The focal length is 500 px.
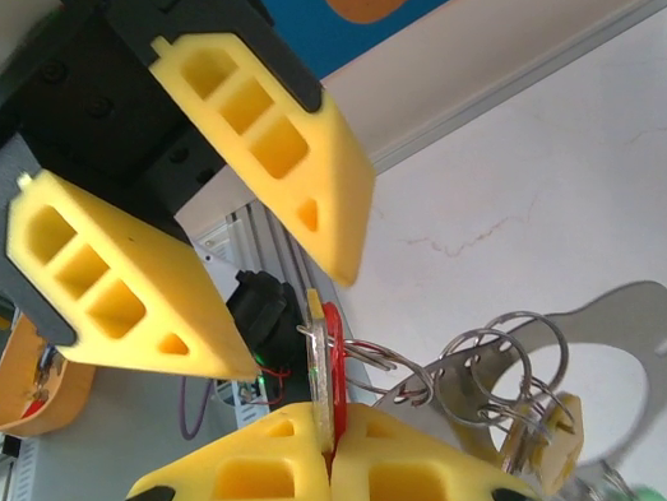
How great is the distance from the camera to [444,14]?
731 millimetres

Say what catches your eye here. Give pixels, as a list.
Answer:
- yellow-headed key [554,423]
- red-headed key [337,363]

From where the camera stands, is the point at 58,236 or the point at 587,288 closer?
the point at 58,236

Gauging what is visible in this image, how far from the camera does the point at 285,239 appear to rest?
2.517 ft

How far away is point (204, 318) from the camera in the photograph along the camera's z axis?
115mm

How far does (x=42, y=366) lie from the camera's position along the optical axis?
822 millimetres

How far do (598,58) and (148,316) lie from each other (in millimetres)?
780

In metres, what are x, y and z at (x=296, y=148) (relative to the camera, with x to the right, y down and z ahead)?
(-0.008, -0.022, 0.110)

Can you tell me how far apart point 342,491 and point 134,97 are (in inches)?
4.55

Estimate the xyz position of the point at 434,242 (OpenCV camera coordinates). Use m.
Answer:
(0.128, -0.010, 0.638)

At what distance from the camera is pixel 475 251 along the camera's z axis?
0.603 m

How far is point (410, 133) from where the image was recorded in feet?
2.776

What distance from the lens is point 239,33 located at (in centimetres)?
10.6

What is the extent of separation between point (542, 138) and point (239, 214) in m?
0.485

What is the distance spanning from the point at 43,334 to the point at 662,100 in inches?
28.21

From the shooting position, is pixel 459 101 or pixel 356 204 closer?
pixel 356 204

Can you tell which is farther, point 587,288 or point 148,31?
point 587,288

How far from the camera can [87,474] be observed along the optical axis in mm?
661
